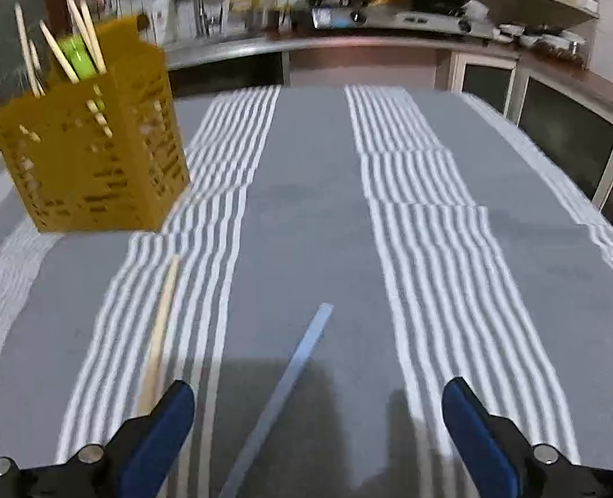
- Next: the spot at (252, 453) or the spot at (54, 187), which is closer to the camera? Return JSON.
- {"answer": "spot at (252, 453)"}
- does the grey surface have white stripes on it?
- Yes, there are bands of white stripes running across it.
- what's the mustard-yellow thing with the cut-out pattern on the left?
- It's a box-shaped holder with sticks and other utensils in it.
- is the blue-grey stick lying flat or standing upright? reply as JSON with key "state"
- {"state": "lying flat"}
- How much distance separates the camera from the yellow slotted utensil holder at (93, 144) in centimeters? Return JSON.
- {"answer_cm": 19.6}
